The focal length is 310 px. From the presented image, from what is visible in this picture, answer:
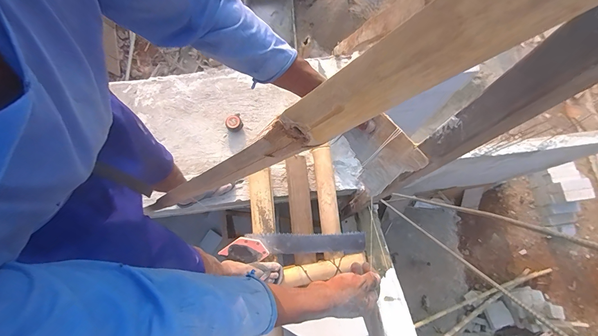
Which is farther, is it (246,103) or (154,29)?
(246,103)

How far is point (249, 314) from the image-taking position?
0.36 meters

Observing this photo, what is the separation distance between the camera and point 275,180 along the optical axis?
1.21 metres

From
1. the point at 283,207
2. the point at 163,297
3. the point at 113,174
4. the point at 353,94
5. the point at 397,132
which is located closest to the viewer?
the point at 353,94

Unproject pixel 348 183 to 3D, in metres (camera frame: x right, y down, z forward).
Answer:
(0.195, 0.061, 1.210)

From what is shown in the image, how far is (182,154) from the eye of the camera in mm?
1296

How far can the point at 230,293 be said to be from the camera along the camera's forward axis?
0.36 meters

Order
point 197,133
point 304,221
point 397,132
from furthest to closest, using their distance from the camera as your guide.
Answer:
point 197,133
point 304,221
point 397,132

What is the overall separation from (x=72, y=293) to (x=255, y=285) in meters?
0.20

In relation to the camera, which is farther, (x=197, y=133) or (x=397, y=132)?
(x=197, y=133)

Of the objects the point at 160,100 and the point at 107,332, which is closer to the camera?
the point at 107,332

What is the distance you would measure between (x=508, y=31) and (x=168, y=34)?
1.293ft

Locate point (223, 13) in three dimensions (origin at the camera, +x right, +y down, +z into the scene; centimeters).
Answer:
(-10.0, -20.3, 40.1)

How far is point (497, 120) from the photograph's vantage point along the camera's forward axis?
292 mm

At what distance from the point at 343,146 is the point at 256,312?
1024 mm

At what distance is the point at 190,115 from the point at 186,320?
1174 mm

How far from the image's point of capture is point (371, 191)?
515 millimetres

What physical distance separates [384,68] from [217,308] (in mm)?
307

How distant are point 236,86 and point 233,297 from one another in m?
1.16

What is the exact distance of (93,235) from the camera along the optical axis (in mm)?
482

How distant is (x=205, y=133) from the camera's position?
132.7cm

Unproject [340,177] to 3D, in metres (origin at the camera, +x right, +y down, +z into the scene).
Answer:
(0.165, 0.038, 1.211)

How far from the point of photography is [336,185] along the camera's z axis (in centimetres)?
120.2
